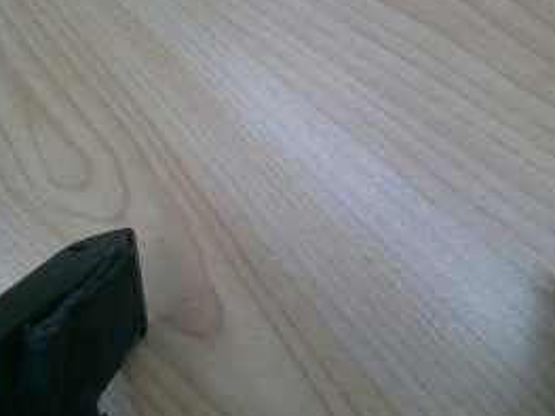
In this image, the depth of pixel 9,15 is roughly 14.7 centimeters.
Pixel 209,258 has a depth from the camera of 10.4 centimeters.
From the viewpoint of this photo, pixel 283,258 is 10.2 centimeters away.
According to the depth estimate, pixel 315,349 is 9.3 centimeters from the camera.
